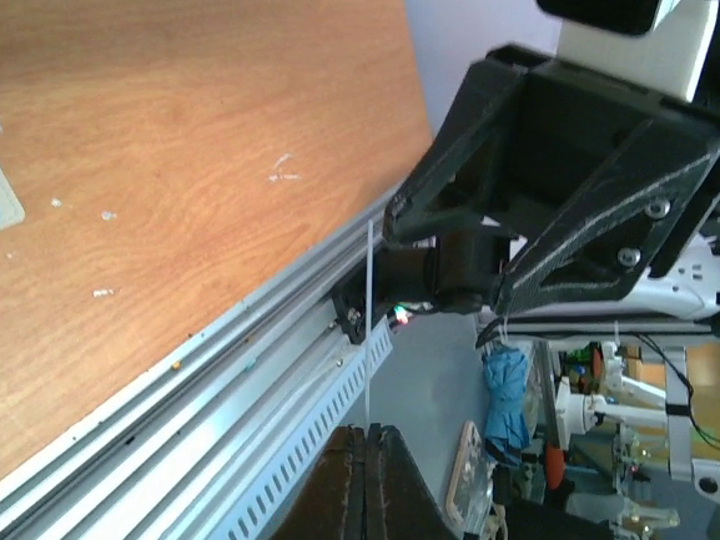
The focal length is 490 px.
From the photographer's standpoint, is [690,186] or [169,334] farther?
[169,334]

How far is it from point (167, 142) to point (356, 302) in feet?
0.809

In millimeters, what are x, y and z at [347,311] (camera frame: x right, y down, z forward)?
(-13, 41, 491)

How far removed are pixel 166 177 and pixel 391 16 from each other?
0.448 metres

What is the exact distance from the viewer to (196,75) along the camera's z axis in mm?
352

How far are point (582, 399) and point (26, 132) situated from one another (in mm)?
1433

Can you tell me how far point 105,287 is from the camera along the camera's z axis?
28.5 centimetres

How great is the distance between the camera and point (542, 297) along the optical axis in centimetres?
15.1

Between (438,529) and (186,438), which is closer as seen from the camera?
(438,529)

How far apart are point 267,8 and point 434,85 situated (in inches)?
14.65

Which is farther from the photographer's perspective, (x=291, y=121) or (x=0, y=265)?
(x=291, y=121)

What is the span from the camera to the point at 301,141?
1.503ft

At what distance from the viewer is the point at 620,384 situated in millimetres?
1306

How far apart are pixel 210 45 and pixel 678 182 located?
0.333 metres

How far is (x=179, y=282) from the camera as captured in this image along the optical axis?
1.082 feet

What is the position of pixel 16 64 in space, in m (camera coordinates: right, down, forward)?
(-0.176, -0.105, 0.250)

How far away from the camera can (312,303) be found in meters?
0.462

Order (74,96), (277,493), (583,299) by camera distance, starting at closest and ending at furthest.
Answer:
(583,299)
(74,96)
(277,493)

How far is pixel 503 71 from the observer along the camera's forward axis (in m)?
0.178

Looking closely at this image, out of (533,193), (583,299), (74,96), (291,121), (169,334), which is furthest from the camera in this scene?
(291,121)

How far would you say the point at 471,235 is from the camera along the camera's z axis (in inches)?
18.86

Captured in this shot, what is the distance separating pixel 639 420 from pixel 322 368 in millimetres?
1180

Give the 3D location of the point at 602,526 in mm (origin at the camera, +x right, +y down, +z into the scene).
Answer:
(618, 656, 1222)
